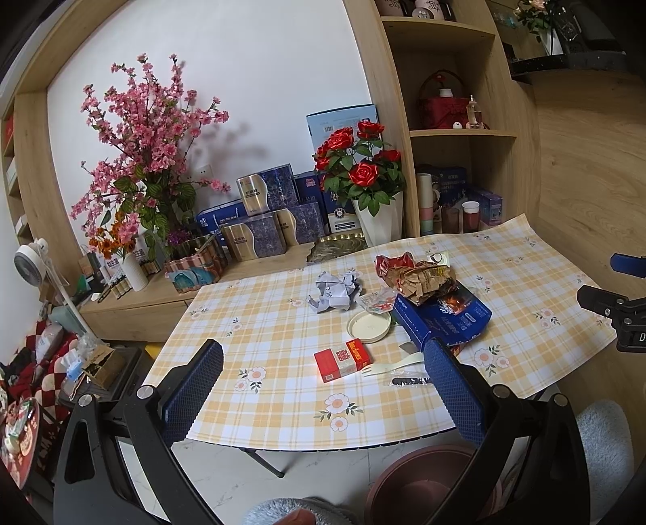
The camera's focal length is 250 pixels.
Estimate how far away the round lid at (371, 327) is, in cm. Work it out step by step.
Real span ≈ 8.9 cm
Endpoints: (346, 325), (389, 329)
Span in pixels = √((389 - 346)² + (329 - 325)²) = 43 px
Depth = focal length × real span / span in pixels = 250 × 8.9 / 43 = 51.7 cm
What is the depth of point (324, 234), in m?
0.99
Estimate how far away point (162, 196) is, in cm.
88.7
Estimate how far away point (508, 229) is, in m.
0.69
